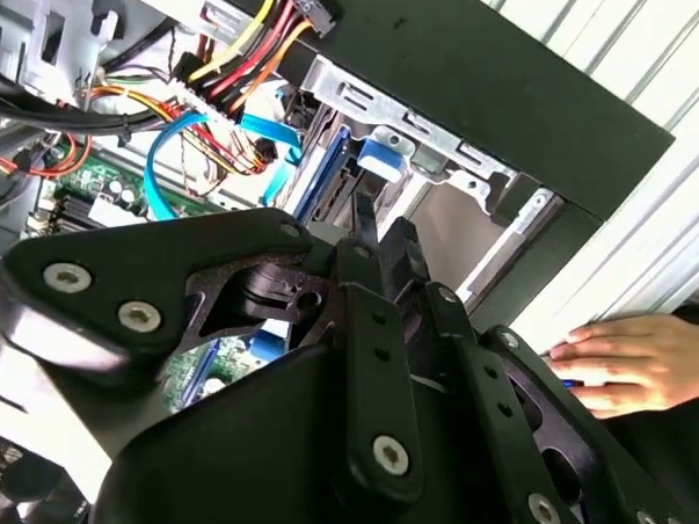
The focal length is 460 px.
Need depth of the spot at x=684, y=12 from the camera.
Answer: Roughly 29.5cm from the viewpoint.
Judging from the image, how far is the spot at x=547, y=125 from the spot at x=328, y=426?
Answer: It's about 12.8cm.
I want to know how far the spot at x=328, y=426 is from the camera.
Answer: 7.2cm.
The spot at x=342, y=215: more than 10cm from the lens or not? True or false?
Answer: true
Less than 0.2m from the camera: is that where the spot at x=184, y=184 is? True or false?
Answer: false
